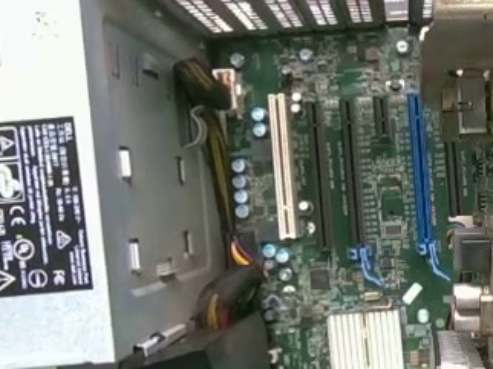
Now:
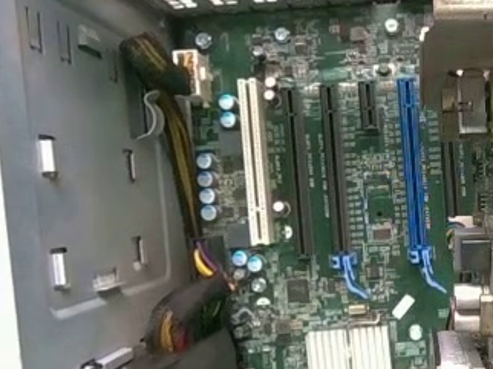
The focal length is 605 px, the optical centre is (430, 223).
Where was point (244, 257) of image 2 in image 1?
[273, 250]
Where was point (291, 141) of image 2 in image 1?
[314, 148]
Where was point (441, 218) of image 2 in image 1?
[445, 215]
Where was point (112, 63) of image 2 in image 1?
[167, 83]
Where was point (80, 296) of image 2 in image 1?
[148, 279]
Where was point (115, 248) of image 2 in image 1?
[171, 240]
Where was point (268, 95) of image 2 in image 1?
[294, 108]
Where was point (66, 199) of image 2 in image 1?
[137, 199]
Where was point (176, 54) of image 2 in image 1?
[216, 73]
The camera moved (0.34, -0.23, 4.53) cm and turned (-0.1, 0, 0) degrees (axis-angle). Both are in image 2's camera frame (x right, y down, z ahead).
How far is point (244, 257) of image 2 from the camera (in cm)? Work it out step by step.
Same point in image 1: (273, 250)
Lens distortion: small
Corrected for the turn = (273, 250) rotated by (0.1, 0, 0) degrees = (273, 249)
Parallax in x = 273 - 244 = 29 px
Pixels from centre = 273 - 430 = -157 px
Depth = (focal length * move right - pixels from centre * move ahead) / parallax = (605 * 0.34 - (-157) * 4.53) / 29 = (205.7 - (-711.21)) / 29 = 916.91 / 29 = 31.6 cm
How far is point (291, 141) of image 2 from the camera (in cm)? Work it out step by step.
Same point in image 1: (314, 148)
Lens distortion: small
Corrected for the turn = (314, 148) rotated by (0.1, 0, 0) degrees = (314, 147)
Parallax in x = 314 - 291 = 23 px
Pixels from centre = 314 - 430 = -116 px
Depth = (focal length * move right - pixels from centre * move ahead) / parallax = (605 * 0.34 - (-116) * 4.53) / 23 = (205.7 - (-525.48)) / 23 = 731.18 / 23 = 31.8 cm
